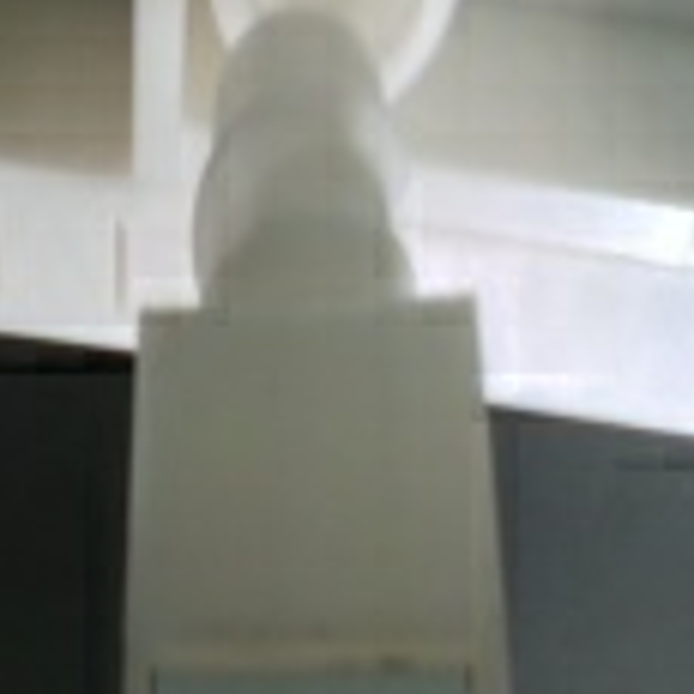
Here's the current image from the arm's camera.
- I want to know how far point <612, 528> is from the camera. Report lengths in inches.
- 8.9 inches
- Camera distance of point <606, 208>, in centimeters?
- 14.5 centimeters
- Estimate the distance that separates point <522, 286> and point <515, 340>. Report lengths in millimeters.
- 6 millimeters
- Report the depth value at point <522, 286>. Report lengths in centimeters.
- 14.9 centimeters
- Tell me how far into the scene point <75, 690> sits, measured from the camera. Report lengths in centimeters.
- 24.6 centimeters
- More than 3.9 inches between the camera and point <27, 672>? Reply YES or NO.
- YES
